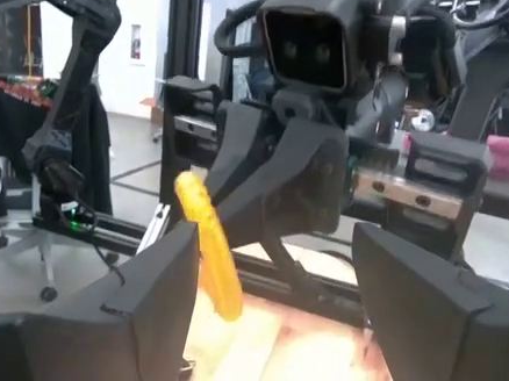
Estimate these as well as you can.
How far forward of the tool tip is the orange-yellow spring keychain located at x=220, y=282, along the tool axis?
Estimated 1.0 centimeters.
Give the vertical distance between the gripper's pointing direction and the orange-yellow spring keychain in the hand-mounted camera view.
Move 2.3 centimeters down.
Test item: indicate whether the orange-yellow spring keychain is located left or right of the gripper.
Should be left.
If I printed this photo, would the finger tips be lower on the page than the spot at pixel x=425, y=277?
No.
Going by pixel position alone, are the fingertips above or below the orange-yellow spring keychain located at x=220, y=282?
In the 2D image, the fingertips are above the orange-yellow spring keychain located at x=220, y=282.
